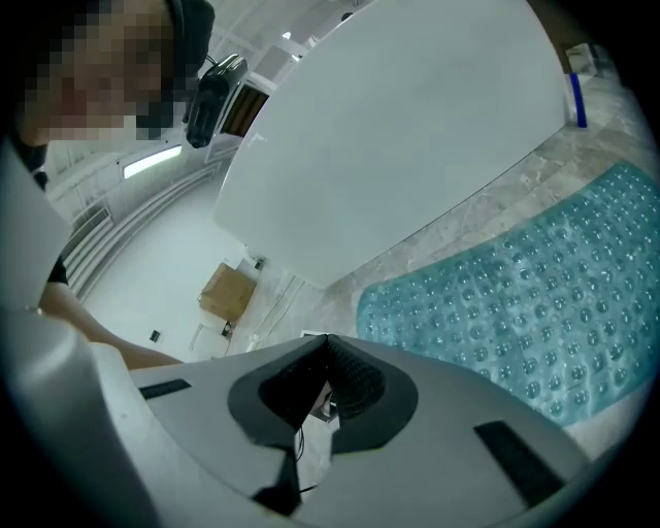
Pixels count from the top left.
From the lens, the spot at pixel [260, 271] is about 114 inches away.
The distance between the lens and the spot at pixel [201, 262] is 104 inches.
The camera sees the spot at pixel [323, 282] at a depth of 28 inches.
